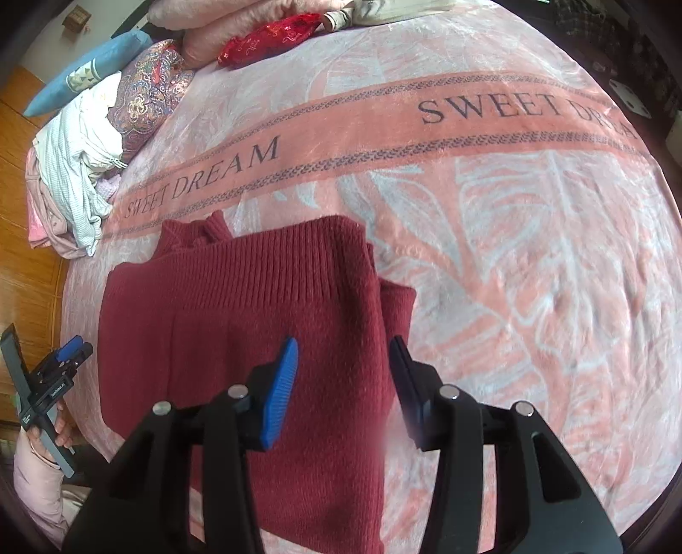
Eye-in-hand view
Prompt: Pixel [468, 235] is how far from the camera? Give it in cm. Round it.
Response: 19 cm

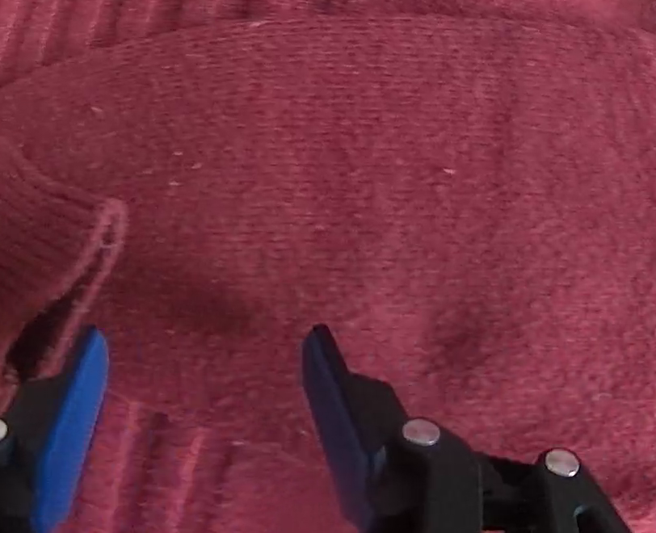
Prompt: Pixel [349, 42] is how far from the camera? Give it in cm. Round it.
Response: 14 cm

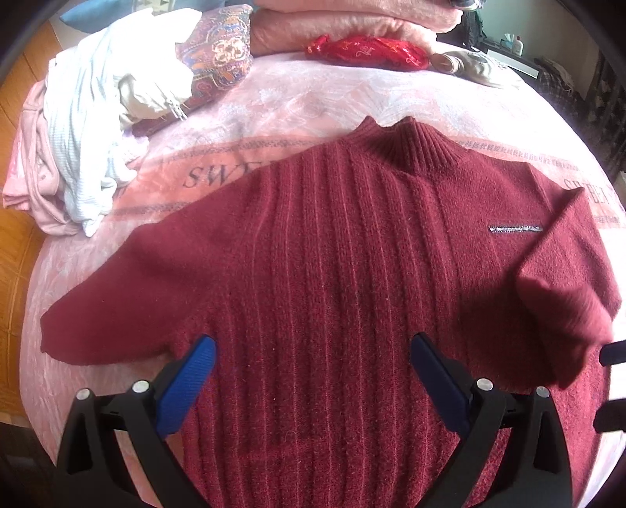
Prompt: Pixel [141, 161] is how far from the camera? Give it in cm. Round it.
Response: 35 cm

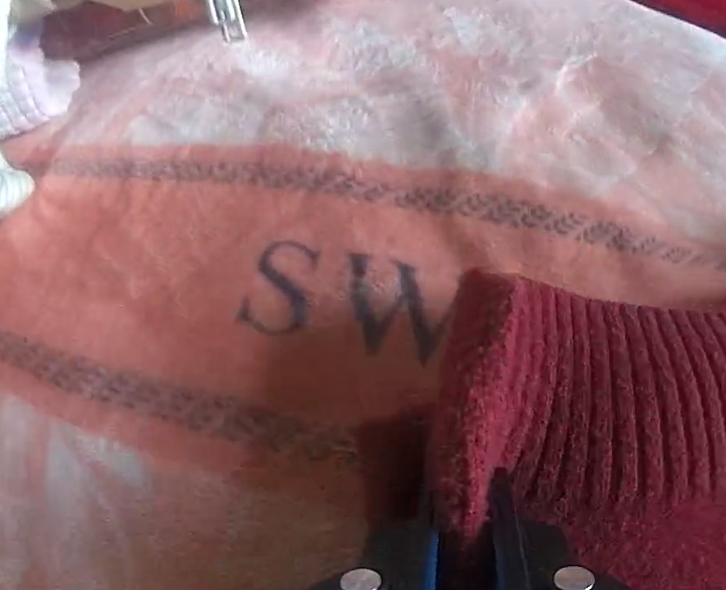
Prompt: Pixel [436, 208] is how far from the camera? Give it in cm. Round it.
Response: 20 cm

